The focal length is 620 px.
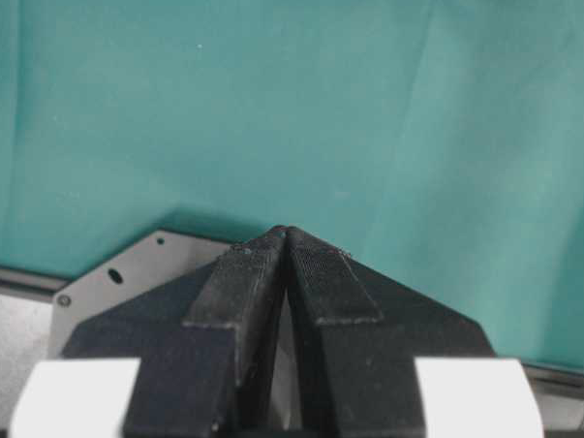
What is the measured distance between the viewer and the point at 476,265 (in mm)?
436

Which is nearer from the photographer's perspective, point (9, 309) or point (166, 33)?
point (166, 33)

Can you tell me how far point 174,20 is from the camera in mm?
370

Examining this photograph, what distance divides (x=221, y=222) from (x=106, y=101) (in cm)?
10.7

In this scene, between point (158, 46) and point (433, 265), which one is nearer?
point (158, 46)

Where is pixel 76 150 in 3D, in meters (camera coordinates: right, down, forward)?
(-0.139, -0.044, 0.394)

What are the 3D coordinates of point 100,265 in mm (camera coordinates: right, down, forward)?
(-129, 31, 410)

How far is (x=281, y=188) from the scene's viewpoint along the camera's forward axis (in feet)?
1.343

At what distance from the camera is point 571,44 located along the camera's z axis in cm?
38.8

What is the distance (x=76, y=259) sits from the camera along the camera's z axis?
419mm

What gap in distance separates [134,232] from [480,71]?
9.79 inches

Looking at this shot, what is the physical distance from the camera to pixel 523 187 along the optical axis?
1.371 feet

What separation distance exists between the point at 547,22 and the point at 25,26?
0.319m

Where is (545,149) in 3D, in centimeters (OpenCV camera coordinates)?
(16.8, -4.6, 41.0)

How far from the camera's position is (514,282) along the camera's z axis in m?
0.442

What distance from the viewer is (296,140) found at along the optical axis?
15.70 inches

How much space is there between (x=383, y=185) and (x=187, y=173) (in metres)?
0.130

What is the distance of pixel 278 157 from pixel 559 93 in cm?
18.5

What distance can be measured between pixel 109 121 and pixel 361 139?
0.530ft

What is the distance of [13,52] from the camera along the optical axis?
37.2 centimetres
